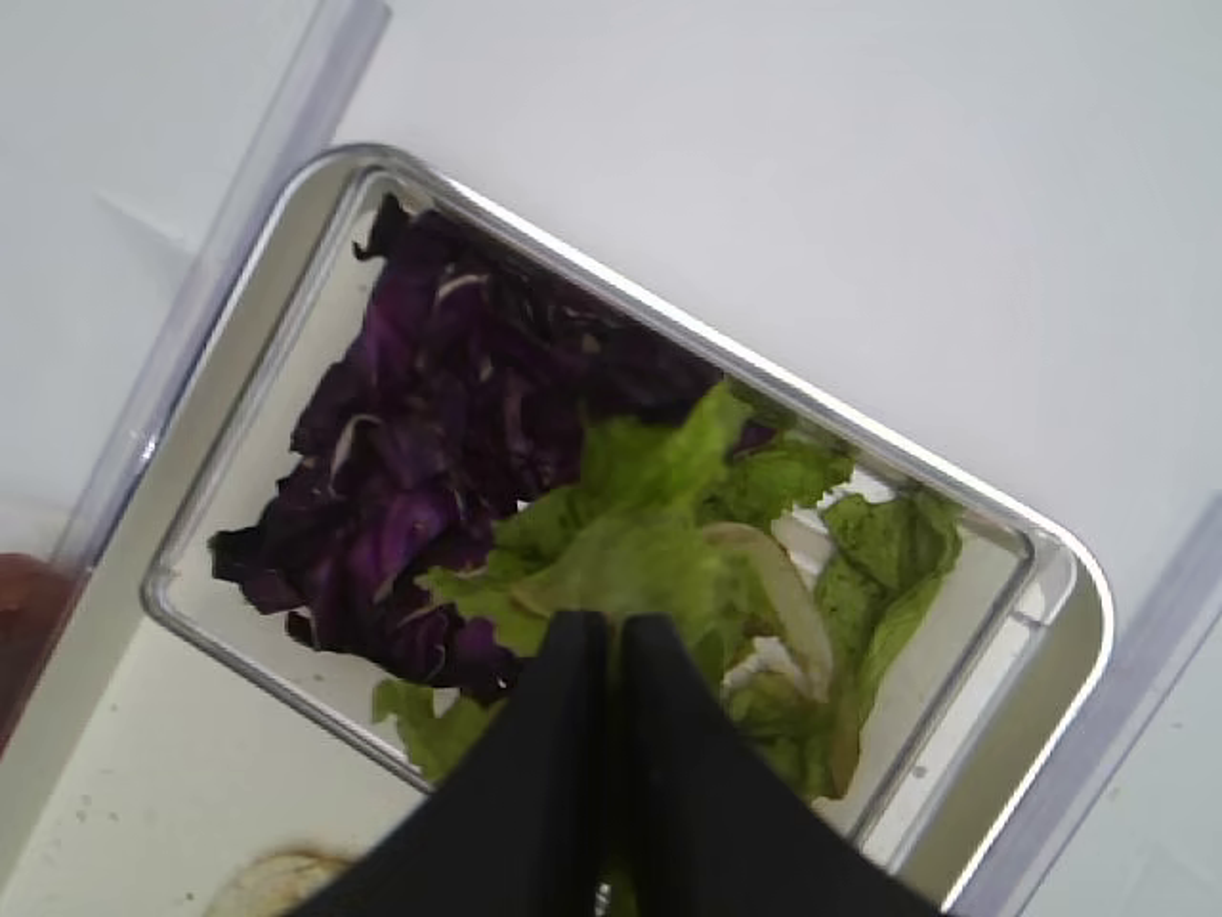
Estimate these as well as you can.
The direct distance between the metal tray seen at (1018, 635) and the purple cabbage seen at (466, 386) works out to 169 millimeters.
